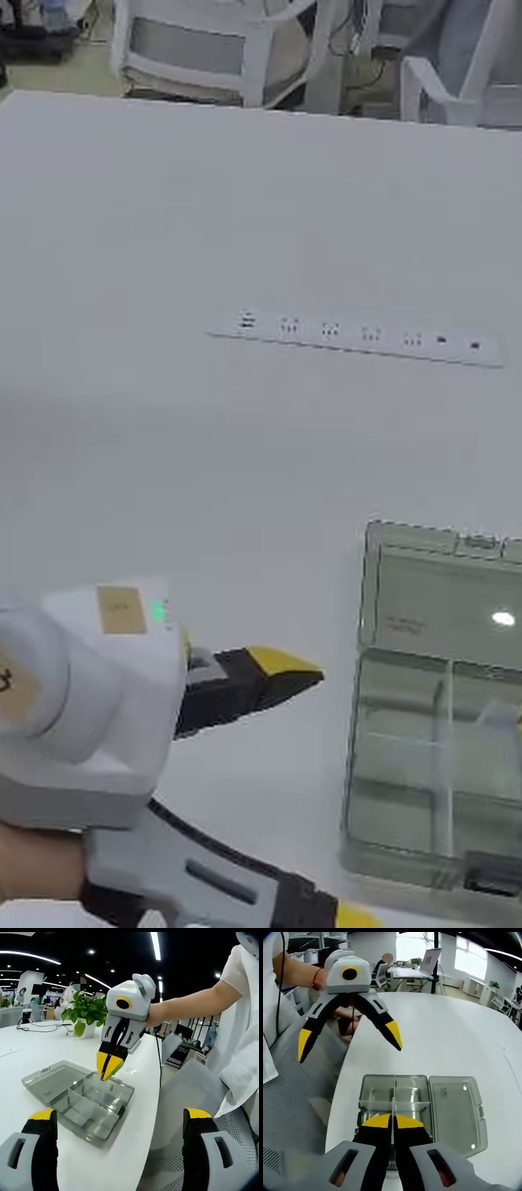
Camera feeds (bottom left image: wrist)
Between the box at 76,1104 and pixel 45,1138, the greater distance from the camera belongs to the box at 76,1104.
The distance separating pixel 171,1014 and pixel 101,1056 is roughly 20.0cm.
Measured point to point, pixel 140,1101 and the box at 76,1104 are 17.1cm apart.
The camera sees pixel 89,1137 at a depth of 16.2cm.
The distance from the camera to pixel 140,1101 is 30.1cm.
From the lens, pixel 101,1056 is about 19.6cm away.
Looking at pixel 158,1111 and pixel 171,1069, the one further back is pixel 171,1069.
